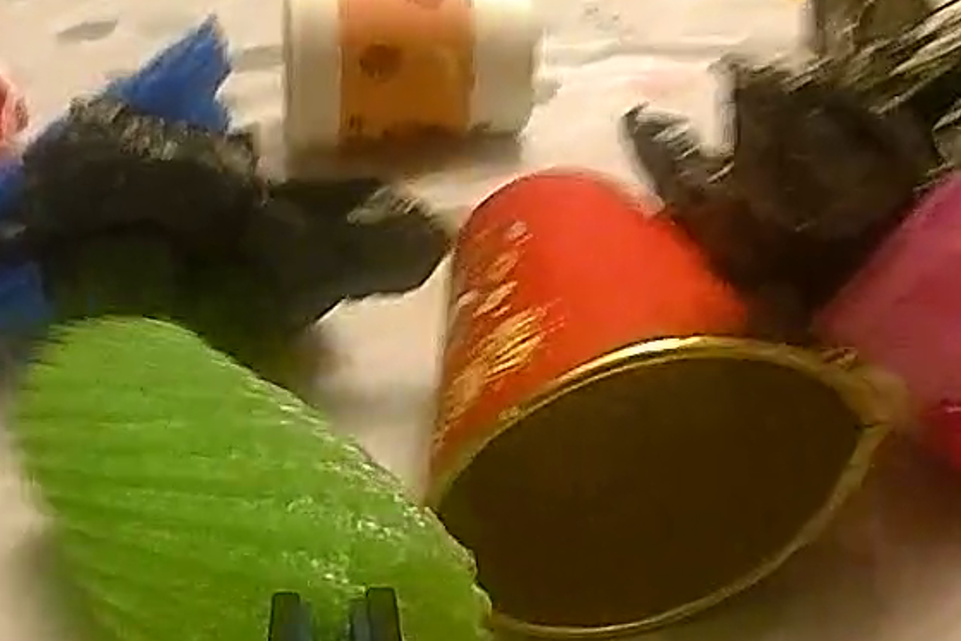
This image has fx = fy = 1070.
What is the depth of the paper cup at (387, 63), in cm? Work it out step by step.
Physical size ≈ 8.0 cm
Endpoints: (282, 63), (537, 63)
Size in the image = 537 − 282 = 255 px
Depth = focal length × physical size / size in the image = 1070 × 8.0 / 255 = 33.6 cm
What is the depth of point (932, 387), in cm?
16.0
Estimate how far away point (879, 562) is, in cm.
18.7
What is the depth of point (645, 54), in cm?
39.6
